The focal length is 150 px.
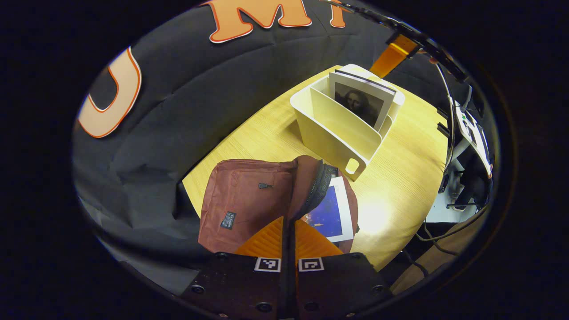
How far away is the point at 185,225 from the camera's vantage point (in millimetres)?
412

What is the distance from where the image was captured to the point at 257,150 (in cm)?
51.2

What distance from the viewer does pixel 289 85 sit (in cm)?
56.8

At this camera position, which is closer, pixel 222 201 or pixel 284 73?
pixel 222 201

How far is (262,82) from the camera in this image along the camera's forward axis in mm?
423

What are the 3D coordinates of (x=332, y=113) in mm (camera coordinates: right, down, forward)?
(140, -161, 364)

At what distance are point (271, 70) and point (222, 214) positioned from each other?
52.7cm

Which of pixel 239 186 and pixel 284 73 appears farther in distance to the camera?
pixel 284 73

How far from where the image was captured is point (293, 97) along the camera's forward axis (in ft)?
1.064

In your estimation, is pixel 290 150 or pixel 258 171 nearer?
pixel 258 171

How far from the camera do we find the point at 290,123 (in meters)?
0.531

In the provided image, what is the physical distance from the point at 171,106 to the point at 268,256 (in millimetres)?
404

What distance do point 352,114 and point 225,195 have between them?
0.384 meters

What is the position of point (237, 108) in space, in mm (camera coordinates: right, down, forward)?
(-163, -223, 452)

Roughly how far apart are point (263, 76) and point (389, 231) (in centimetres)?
69.5

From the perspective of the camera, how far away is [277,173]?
1.091 feet

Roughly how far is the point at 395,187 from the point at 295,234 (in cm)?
41.0

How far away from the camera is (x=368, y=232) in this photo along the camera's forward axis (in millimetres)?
306

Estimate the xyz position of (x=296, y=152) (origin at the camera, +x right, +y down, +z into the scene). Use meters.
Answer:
(0.045, -0.042, 0.477)

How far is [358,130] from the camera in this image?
32.8cm

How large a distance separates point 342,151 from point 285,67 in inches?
16.71
